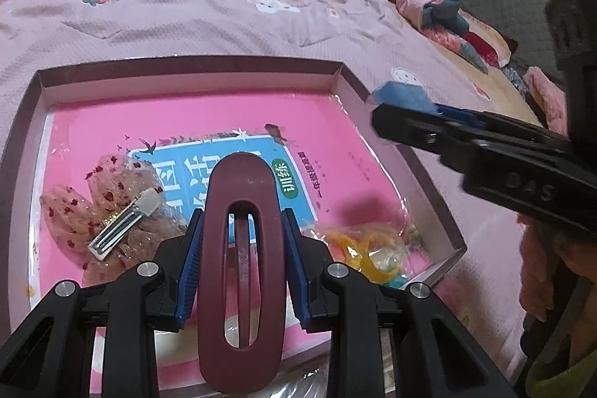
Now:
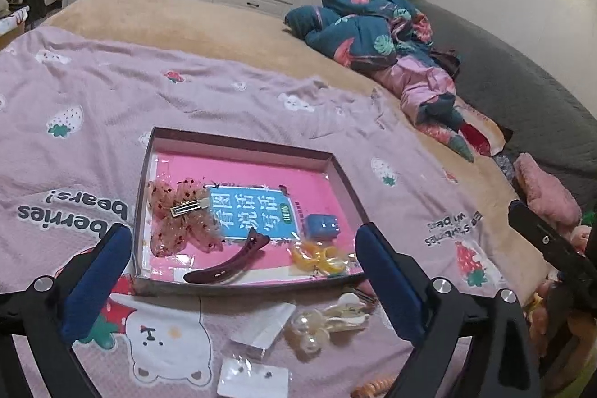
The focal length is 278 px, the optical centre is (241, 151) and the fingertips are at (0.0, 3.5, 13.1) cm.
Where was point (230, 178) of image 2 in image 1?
[175, 128]
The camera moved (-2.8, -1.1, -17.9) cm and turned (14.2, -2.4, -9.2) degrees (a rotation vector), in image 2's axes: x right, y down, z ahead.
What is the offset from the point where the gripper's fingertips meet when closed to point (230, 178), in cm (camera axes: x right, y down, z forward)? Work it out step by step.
Same point in image 1: (175, 128)
Lens distortion: small
Without the rotation = (175, 128) rotated by (-14.2, 2.4, 9.2) degrees = (186, 188)
Shift in x = 186 − 230 = -44 px
Pixels from centre = 186 − 241 = -55 px
Depth = (focal length × move right − pixels from centre × move ahead) ÷ shift = (278 × (-2.8) − (-55) × (-17.9)) ÷ (-44) = (-778.4 − 984.5) ÷ (-44) = -1762.9 ÷ (-44) = 40.1 cm
Right of the camera = (x − centre x) × depth ÷ focal length = (230 − 241) × 40.1 ÷ 278 = -1.6 cm
Down from the camera = (y − centre y) × depth ÷ focal length = (178 − 151) × 40.1 ÷ 278 = 3.9 cm
From the fingertips = (right, down, depth) − fingertips = (-1.6, 3.9, 40.1) − (0.0, 3.5, 13.1) = (-1.6, 0.4, 27.0) cm
Between the fingers? no
